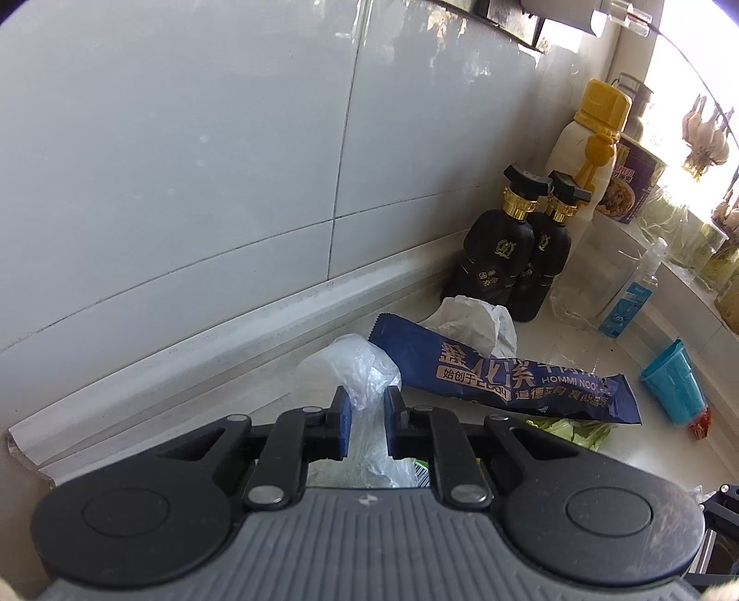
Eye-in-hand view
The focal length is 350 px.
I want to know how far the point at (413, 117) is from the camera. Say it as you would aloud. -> nineteen centimetres
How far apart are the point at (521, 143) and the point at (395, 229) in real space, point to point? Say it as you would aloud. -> eighteen centimetres
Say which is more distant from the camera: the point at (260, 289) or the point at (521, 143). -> the point at (521, 143)
